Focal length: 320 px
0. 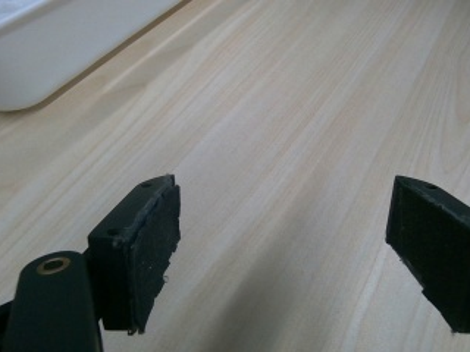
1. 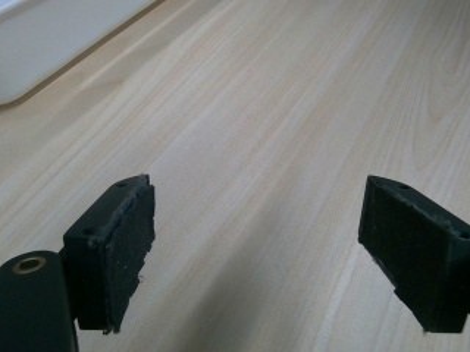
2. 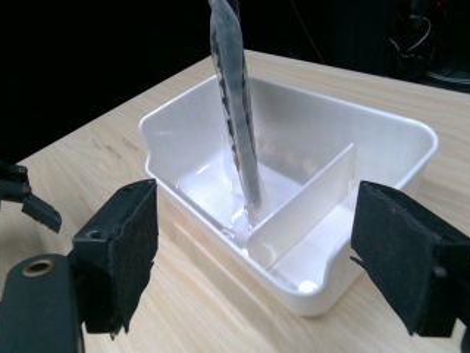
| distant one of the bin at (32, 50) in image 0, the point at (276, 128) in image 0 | the point at (276, 128) in image 0 |
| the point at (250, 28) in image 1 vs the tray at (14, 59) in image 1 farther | the point at (250, 28) in image 1 |
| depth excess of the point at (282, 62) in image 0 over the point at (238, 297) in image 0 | 3 inches |
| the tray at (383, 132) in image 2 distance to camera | 10 inches |
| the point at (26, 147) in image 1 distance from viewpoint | 6 inches |
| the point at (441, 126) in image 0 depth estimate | 7 inches |
